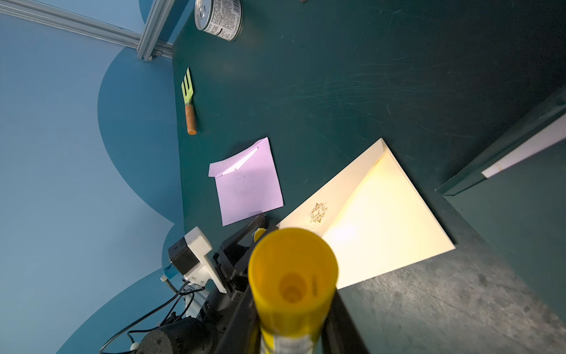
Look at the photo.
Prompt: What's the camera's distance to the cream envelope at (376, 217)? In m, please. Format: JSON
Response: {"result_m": 0.234}

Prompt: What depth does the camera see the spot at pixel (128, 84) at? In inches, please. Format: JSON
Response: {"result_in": 24.9}

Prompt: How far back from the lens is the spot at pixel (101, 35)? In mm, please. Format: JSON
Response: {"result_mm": 584}

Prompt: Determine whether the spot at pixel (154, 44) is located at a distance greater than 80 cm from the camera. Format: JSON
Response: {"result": false}

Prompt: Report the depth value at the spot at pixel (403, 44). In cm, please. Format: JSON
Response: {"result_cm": 20.4}

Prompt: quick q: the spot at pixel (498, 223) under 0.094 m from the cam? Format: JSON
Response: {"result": false}

